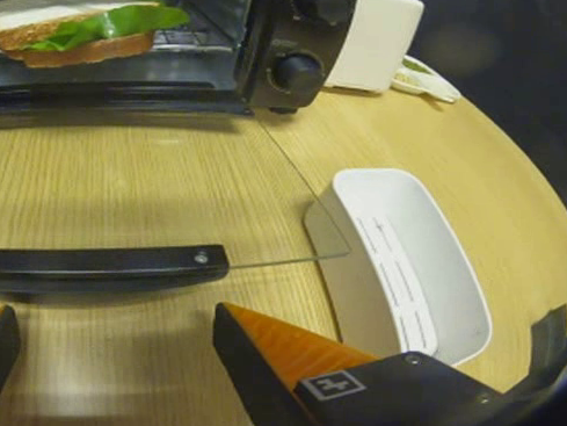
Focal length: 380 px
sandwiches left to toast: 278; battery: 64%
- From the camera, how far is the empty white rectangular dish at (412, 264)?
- 24.5 centimetres
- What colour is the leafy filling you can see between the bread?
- Green
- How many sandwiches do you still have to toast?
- I have 278 sandwiches left to toast.
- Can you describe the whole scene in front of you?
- A black toaster oven stands on a light wooden table with its glass door open, and a sandwich with green leaves is inside. An empty white container with slots in its base sits to the right of the door, and a white object and a dish are further back. My gripper's black and orange fingers show at the bottom.
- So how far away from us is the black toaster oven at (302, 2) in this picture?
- 21.9 centimetres
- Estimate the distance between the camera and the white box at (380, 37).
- 35.7 centimetres
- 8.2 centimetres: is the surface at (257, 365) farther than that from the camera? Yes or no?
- Yes
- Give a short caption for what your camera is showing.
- Sandwich in an open toaster oven
